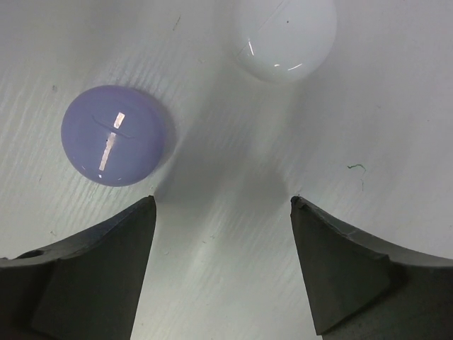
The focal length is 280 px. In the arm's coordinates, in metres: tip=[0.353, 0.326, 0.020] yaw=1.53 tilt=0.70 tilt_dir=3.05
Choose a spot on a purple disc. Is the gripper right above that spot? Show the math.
Purple disc: pixel (114, 125)
Where the gripper would land: (222, 198)
Gap right in the picture ≈ -0.051 m
Gap up in the picture ≈ 0.041 m
Picture right, in the arm's axes = (cos(yaw), sin(yaw)) = (cos(1.53), sin(1.53)) = (0.041, 0.999)
Picture up, in the arm's axes = (-sin(yaw), cos(yaw)) = (-0.999, 0.041)
Move = gap right * picture right + gap up * picture up = -0.051 * (0.041, 0.999) + 0.041 * (-0.999, 0.041) = (-0.043, -0.049) m
Target = tip + move = (0.353, 0.326) + (-0.043, -0.049) = (0.310, 0.277) m
Length of the move = sqrt((-0.043)^2 + (-0.049)^2) = 0.065 m
Lined up (within 0.02 m)? 0.065 >= 0.02, so no
